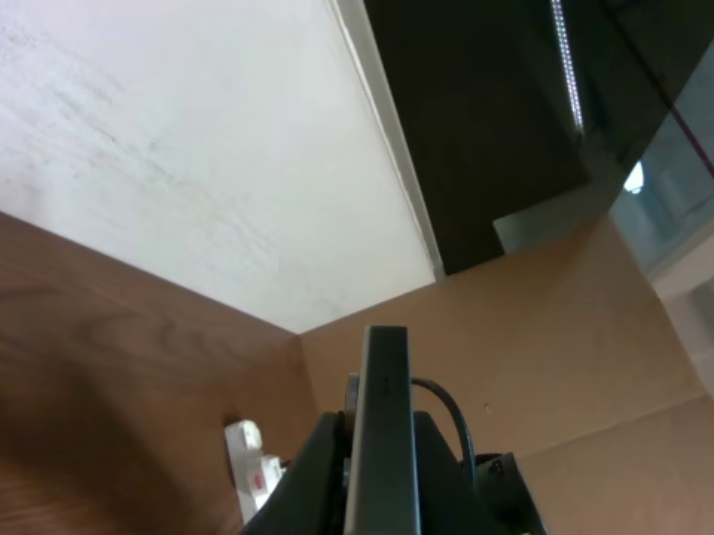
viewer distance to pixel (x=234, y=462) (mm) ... 677
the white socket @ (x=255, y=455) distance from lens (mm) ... 684
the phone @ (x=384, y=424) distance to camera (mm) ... 81
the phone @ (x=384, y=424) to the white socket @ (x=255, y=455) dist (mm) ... 665
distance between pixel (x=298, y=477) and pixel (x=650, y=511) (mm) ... 1052
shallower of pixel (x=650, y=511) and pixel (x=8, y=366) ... pixel (x=8, y=366)
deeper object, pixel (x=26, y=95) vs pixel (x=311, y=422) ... pixel (x=311, y=422)
